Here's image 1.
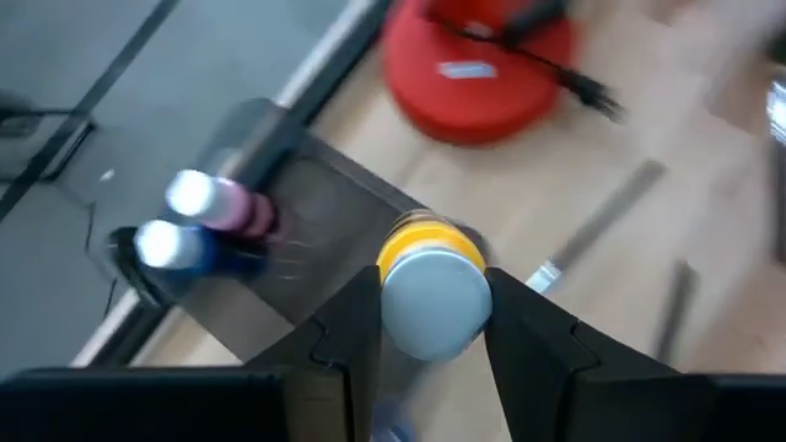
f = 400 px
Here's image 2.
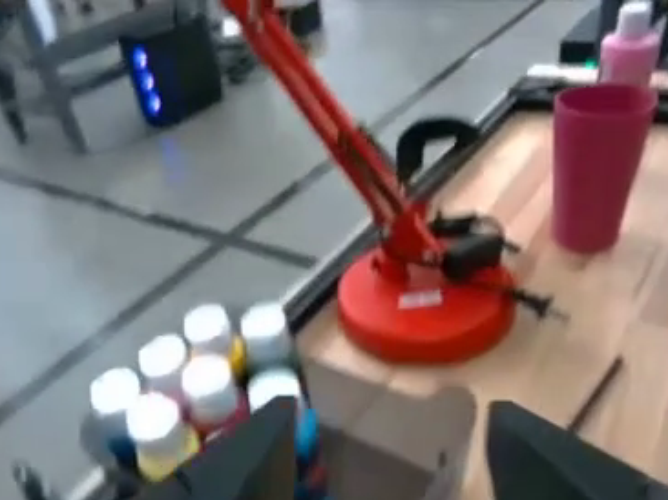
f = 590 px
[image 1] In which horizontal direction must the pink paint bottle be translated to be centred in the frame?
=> Right
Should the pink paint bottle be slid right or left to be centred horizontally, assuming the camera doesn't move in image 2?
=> Left
